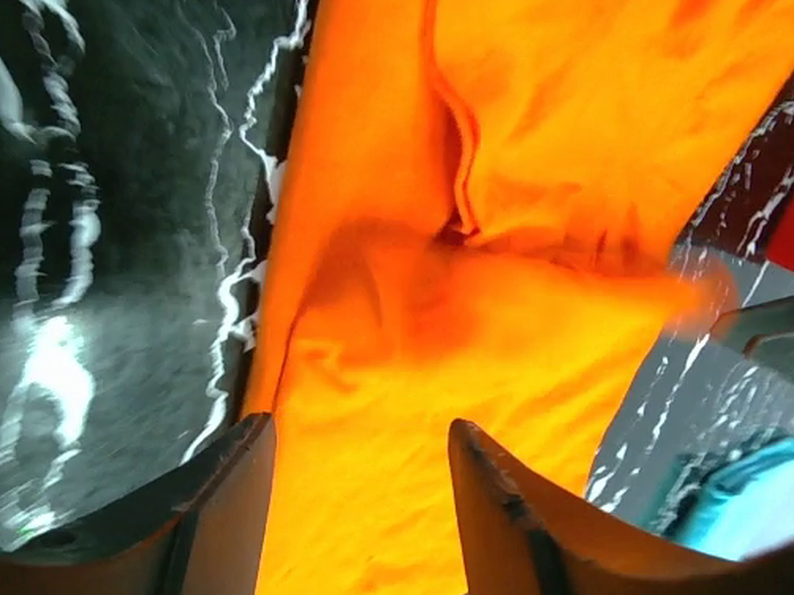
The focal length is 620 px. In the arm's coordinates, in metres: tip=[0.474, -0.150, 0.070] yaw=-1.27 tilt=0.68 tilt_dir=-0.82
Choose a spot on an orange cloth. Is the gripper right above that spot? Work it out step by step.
Orange cloth: at (513, 133)
Spot straight below the gripper: (268, 344)
Gap right in the picture ≈ 0.088 m
Gap up in the picture ≈ 0.049 m
Picture right, in the arm's axes = (cos(yaw), sin(yaw)) = (cos(-1.27), sin(-1.27)) = (0.296, -0.955)
Picture up, in the arm's axes = (-sin(yaw), cos(yaw)) = (0.955, 0.296)
Move = gap right × picture right + gap up × picture up = 0.088 × (0.296, -0.955) + 0.049 × (0.955, 0.296) = (0.073, -0.070) m
Target = tip + move = (0.474, -0.150) + (0.073, -0.070) = (0.547, -0.220) m
Distance to move = √(0.073² + (-0.070)²) = 0.101 m
Lined up (within 0.02 m)? 0.101 ≥ 0.02, so no
